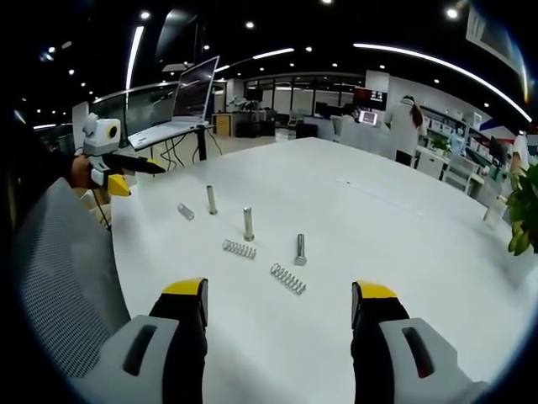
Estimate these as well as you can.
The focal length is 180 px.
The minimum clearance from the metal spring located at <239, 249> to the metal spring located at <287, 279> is 32 millimeters.
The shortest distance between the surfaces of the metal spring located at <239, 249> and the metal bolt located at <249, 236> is 16 millimeters.
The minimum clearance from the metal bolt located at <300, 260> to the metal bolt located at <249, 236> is 71 millimeters.
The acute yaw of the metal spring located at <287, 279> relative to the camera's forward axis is 43 degrees.
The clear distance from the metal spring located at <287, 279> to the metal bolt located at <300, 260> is 17 millimeters.
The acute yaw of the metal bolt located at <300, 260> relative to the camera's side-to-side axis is 87 degrees.
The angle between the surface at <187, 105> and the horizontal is 77 degrees.
